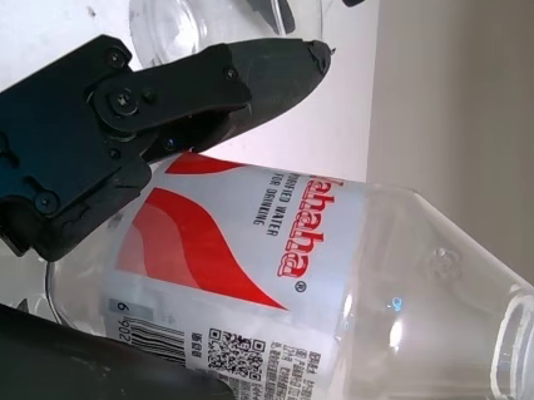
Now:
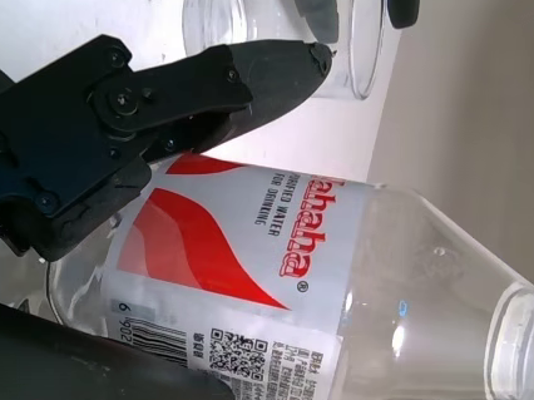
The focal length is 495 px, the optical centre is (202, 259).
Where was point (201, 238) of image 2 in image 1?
moved
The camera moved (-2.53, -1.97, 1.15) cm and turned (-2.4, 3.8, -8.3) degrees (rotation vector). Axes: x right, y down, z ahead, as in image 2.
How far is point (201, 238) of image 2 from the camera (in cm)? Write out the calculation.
Same point in image 1: it moved, so can't triangulate
Depth by eye ≈ 9.7 cm
